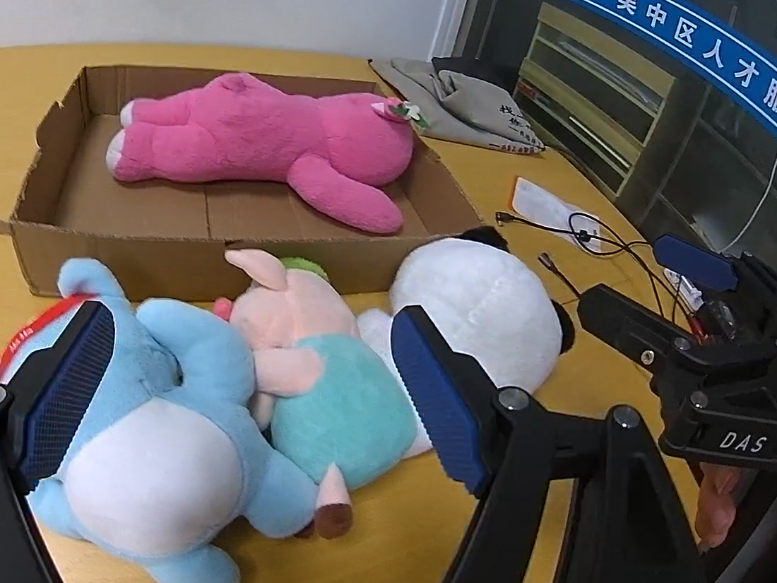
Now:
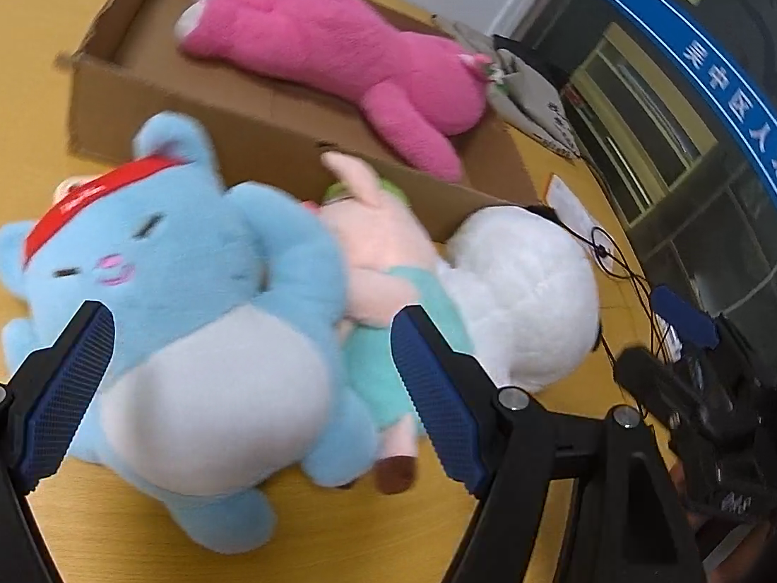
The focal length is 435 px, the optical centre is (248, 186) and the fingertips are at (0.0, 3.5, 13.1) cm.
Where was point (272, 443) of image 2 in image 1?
[195, 509]
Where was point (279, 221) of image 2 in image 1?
[179, 328]
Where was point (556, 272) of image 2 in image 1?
[487, 296]
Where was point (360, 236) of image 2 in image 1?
[265, 320]
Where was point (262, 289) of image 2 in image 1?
[177, 383]
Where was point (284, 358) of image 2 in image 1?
[192, 439]
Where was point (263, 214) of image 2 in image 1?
[164, 325]
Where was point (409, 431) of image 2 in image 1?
[336, 481]
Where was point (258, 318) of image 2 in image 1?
[169, 409]
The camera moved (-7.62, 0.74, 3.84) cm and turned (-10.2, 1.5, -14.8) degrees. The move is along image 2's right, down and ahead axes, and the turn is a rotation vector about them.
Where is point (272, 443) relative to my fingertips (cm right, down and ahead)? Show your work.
Match in image 1: (195, 509)
Lens distortion: too large to triangulate
Estimated depth ≈ 14.8 cm
Right of the camera ≈ 0.9 cm
Down from the camera ≈ 10.0 cm
Offset = (right, down, depth) - fingertips = (0.9, 10.0, 14.8) - (0.0, 3.5, 13.1) = (0.9, 6.5, 1.7) cm
Would closing now pinch that exact spot? no
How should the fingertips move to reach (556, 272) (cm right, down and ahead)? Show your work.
Match in image 1: (487, 296)
Lens distortion: too large to triangulate
Estimated depth ≈ 24.8 cm
Right of the camera ≈ 21.9 cm
Down from the camera ≈ 6.1 cm
Offset = (right, down, depth) - fingertips = (21.9, 6.1, 24.8) - (0.0, 3.5, 13.1) = (21.9, 2.6, 11.7) cm
Would closing now pinch that exact spot? no
